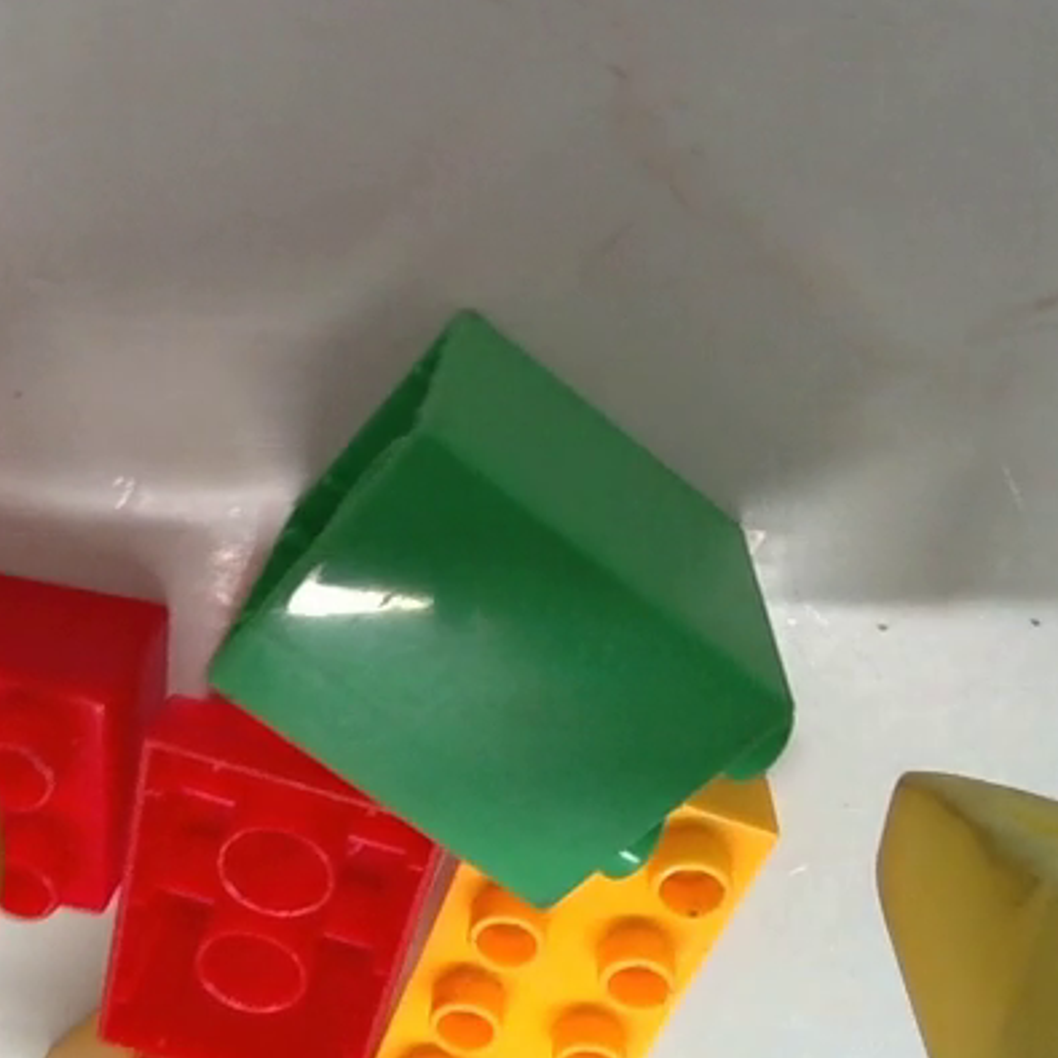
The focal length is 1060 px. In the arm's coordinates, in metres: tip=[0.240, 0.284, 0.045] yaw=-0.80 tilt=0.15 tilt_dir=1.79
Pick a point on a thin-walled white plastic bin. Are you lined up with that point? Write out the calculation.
Thin-walled white plastic bin: pixel (853, 132)
Where the gripper would land: (443, 823)
Gap right in the picture ~ 0.033 m
Gap up in the picture ~ 0.057 m
Picture right, in the arm's axes = (cos(yaw), sin(yaw)) = (cos(-0.80), sin(-0.80)) = (0.697, -0.717)
Picture up, in the arm's axes = (-sin(yaw), cos(yaw)) = (0.717, 0.697)
Move = gap right * picture right + gap up * picture up = 0.033 * (0.697, -0.717) + 0.057 * (0.717, 0.697) = (0.064, 0.016) m
New position = tip + move = (0.240, 0.284) + (0.064, 0.016) = (0.304, 0.300) m
Distance to move = sqrt(0.064**2 + 0.016**2) = 0.066 m
Lined up (within 0.02 m)? 0.066 >= 0.02, so no
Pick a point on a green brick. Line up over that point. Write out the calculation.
Green brick: pixel (502, 620)
Where the gripper would land: (443, 823)
Gap right in the picture ~ 0.005 m
Gap up in the picture ~ 0.022 m
Picture right, in the arm's axes = (cos(yaw), sin(yaw)) = (cos(-0.80), sin(-0.80)) = (0.697, -0.717)
Picture up, in the arm's axes = (-sin(yaw), cos(yaw)) = (0.717, 0.697)
Move = gap right * picture right + gap up * picture up = 0.005 * (0.697, -0.717) + 0.022 * (0.717, 0.697) = (0.019, 0.012) m
New position = tip + move = (0.240, 0.284) + (0.019, 0.012) = (0.259, 0.296) m
Distance to move = sqrt(0.019**2 + 0.012**2) = 0.022 m
Lined up already (within 0.02 m)? 0.022 >= 0.02, so no
